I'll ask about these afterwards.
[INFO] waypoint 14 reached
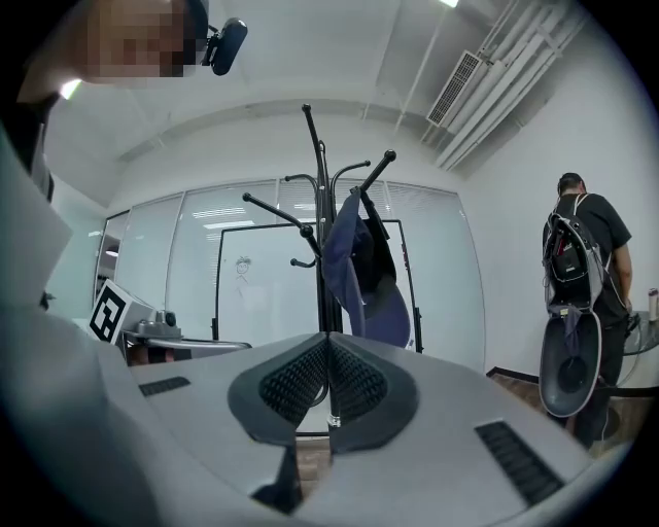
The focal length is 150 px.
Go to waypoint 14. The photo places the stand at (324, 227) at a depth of 0.3 meters.
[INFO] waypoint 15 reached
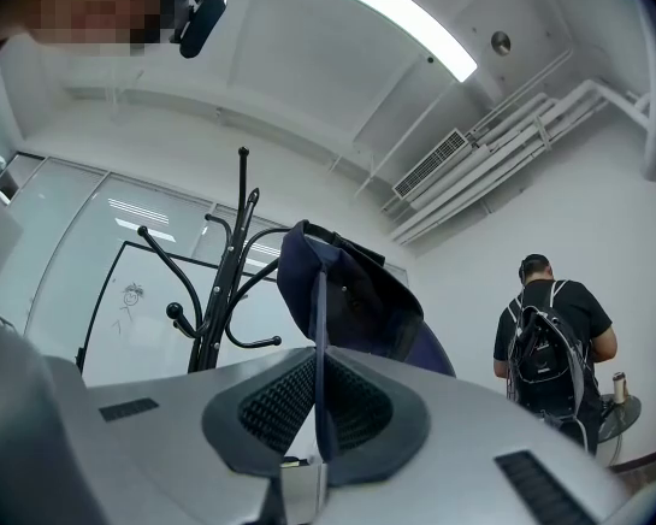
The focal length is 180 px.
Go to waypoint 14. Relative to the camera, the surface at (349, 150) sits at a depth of 1.6 meters.
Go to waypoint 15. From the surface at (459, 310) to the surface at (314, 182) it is 2.1 meters.
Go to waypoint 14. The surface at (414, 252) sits 1.3 meters from the camera.
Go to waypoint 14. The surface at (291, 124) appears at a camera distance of 1.6 meters.
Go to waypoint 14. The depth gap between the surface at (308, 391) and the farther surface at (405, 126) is 1.6 meters.
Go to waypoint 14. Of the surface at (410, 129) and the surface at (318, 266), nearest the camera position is the surface at (318, 266).
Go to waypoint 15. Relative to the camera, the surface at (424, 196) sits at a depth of 1.8 meters.
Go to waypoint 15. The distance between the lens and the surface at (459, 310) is 1.5 meters.
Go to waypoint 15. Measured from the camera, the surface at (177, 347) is 0.6 meters away.
